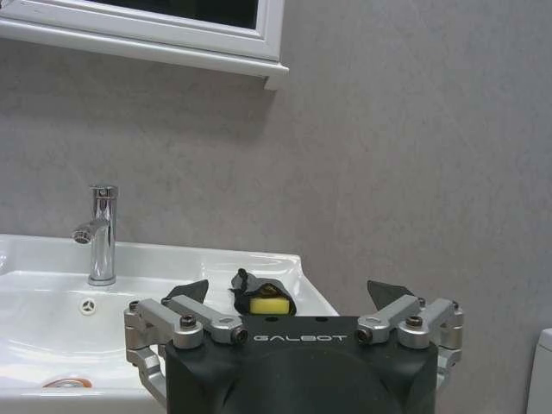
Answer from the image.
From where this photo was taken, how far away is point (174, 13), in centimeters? 63.2
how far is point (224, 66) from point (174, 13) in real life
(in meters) 0.146
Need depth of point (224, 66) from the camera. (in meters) 0.620
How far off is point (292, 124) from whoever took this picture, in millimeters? 746
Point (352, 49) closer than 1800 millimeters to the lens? Yes
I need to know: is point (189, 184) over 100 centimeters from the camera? No
